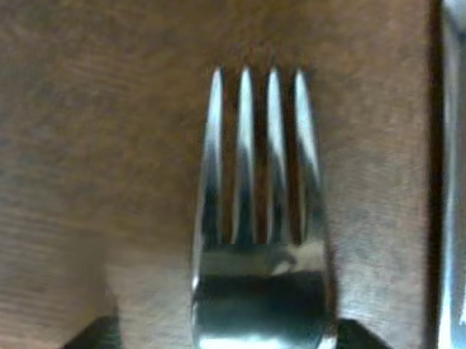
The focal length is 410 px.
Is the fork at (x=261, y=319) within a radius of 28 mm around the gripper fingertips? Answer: Yes
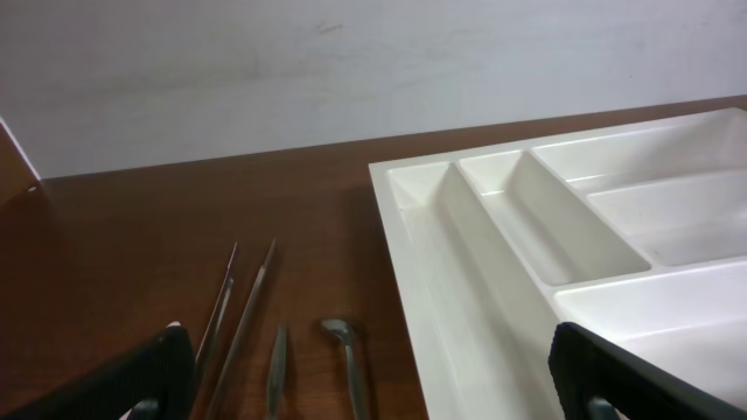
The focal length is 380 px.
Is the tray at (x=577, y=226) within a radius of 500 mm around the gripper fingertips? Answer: Yes
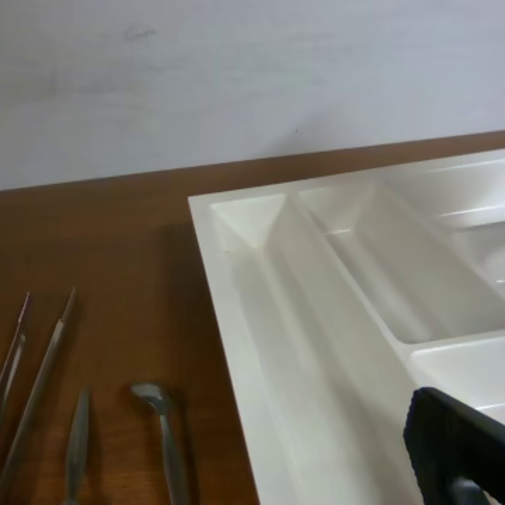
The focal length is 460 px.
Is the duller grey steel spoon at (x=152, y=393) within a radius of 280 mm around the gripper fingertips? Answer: Yes
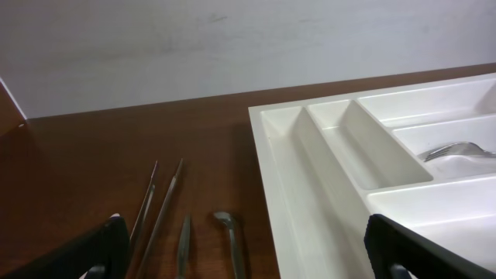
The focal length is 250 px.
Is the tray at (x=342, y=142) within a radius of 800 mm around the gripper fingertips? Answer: Yes
